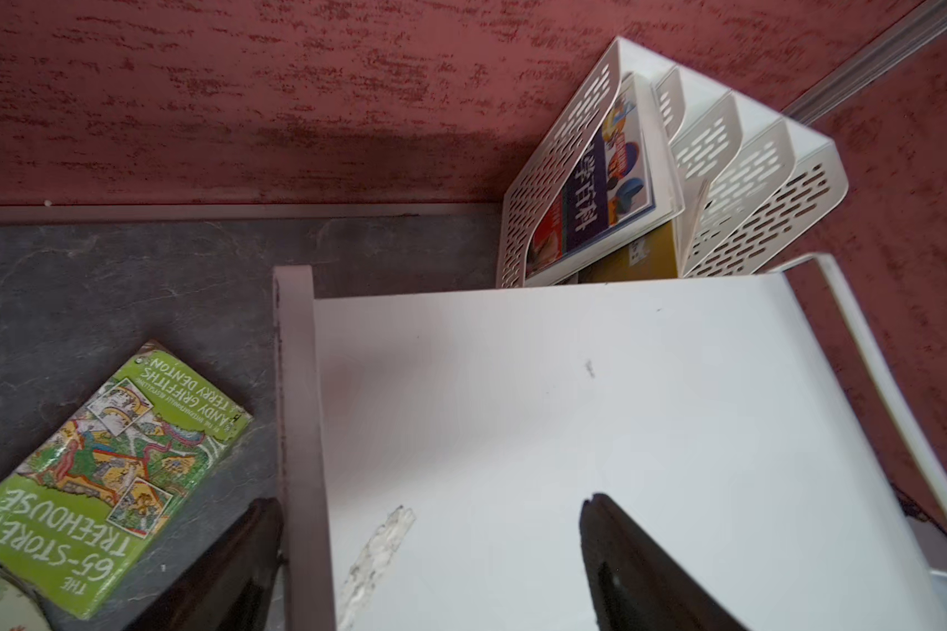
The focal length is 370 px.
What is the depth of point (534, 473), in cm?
14.3
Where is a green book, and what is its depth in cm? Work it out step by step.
Location: (67, 521)
Edges: (53, 435), (163, 525)
Span in the image = sqrt((163 - 53)**2 + (525 - 435)**2) = 142 px
True span ~ 12.7 cm
Distance = focal length * true span / span in the image = 370 * 12.7 / 142 = 33.1 cm
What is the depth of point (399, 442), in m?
0.133
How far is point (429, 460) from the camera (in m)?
0.134
